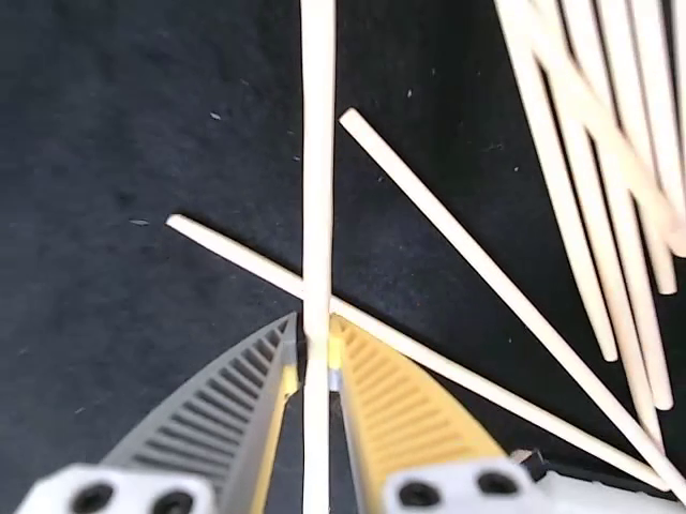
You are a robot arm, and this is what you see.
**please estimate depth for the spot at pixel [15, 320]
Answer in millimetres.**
179

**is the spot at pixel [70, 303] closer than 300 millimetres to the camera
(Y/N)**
Y

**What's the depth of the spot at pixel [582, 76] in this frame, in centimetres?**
13

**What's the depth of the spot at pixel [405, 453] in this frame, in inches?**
3

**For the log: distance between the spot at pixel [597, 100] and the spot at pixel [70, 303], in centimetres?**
18

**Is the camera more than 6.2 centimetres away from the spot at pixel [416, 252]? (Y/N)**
Y

